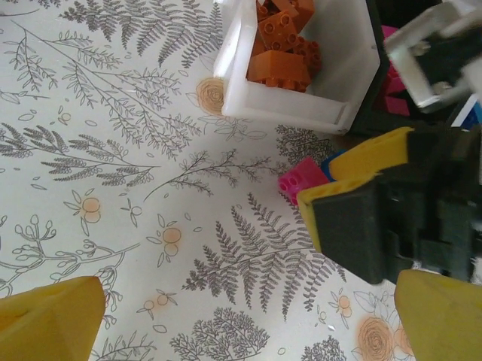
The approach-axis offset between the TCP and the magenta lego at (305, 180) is 14.0 centimeters.
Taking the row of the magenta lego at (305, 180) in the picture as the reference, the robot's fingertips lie below it.
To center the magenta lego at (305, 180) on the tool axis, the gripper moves 4.6 centimeters to the right and 2.9 centimeters down.
